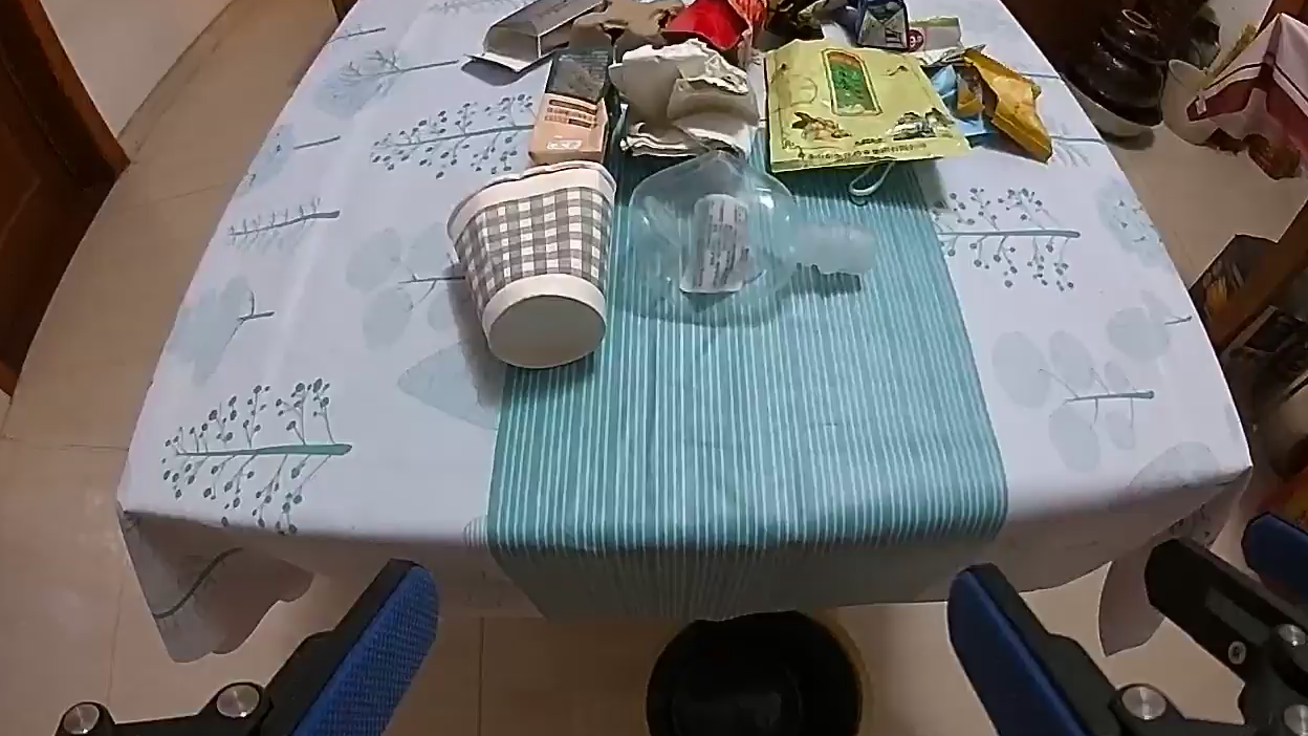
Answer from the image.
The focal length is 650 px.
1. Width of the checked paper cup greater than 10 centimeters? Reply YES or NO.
NO
